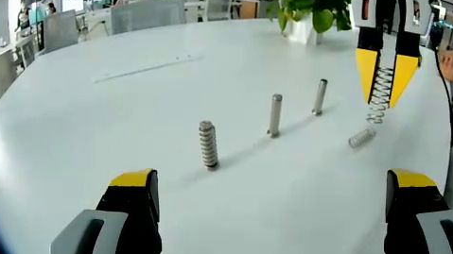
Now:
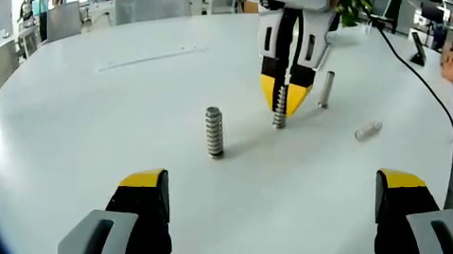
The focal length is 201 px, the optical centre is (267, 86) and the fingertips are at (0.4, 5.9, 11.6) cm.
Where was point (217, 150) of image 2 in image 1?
[211, 162]
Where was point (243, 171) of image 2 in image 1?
[239, 180]
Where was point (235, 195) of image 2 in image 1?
[231, 205]
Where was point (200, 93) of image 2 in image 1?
[195, 102]
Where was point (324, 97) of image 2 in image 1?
[318, 105]
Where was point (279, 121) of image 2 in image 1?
[273, 130]
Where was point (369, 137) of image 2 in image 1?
[363, 143]
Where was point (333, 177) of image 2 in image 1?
[327, 185]
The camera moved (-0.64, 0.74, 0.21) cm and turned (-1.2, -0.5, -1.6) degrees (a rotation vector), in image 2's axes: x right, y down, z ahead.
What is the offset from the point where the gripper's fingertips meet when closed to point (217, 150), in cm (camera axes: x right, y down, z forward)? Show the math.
Same point in image 1: (211, 162)
Lens distortion: small
Corrected for the turn = (211, 162) rotated by (1.2, 0.5, 1.6) degrees = (211, 156)
Parallax in x = 211 - 217 = -6 px, too small to triangulate
Depth ≈ 19.3 cm
Right of the camera ≈ -5.1 cm
Down from the camera ≈ 6.6 cm
Offset = (right, down, depth) - fingertips = (-5.1, 6.6, 19.3) - (0.4, 5.9, 11.6) = (-5.5, 0.7, 7.7) cm
If I closed now, would that point be between the fingertips? no
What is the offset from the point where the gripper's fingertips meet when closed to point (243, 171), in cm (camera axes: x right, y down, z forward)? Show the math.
Same point in image 1: (239, 180)
Lens distortion: small
Corrected for the turn = (239, 180) rotated by (1.2, 0.5, 1.6) degrees = (239, 174)
Parallax in x = 239 - 243 = -4 px, too small to triangulate
Depth ≈ 18.6 cm
Right of the camera ≈ -2.4 cm
Down from the camera ≈ 8.5 cm
Offset = (right, down, depth) - fingertips = (-2.4, 8.5, 18.6) - (0.4, 5.9, 11.6) = (-2.8, 2.6, 7.0) cm
If I closed now, would that point be between the fingertips? no
